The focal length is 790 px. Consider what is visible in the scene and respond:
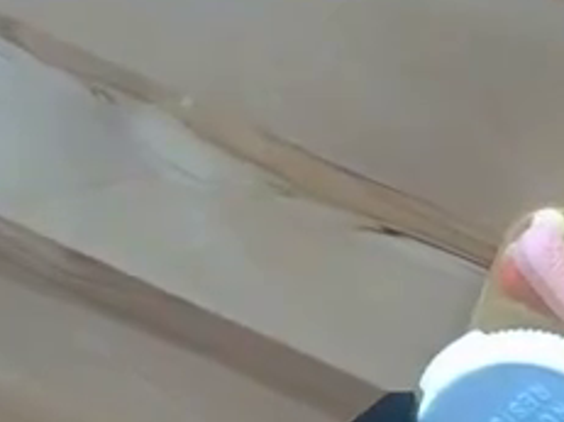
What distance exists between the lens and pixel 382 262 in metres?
0.159

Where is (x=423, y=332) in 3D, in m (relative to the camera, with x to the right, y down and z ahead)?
(0.029, 0.025, 0.161)

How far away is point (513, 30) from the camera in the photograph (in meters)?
0.135

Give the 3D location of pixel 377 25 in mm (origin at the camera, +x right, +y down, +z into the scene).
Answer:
(17, -33, 144)

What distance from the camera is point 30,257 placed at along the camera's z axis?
0.632 feet

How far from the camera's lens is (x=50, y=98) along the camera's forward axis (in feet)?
0.578

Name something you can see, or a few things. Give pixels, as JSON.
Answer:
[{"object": "pale see-through medicine bottle", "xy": [560, 274]}]

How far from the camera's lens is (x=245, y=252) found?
171 mm

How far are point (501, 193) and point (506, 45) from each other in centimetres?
2.7

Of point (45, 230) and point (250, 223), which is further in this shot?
point (45, 230)

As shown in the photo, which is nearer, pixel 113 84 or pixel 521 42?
pixel 521 42

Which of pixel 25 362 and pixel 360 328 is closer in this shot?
pixel 360 328

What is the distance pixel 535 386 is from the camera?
0.279ft

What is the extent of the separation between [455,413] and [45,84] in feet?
0.389

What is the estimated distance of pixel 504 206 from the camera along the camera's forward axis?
0.477 ft

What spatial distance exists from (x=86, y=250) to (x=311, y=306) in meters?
0.052

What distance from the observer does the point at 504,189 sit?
144 mm
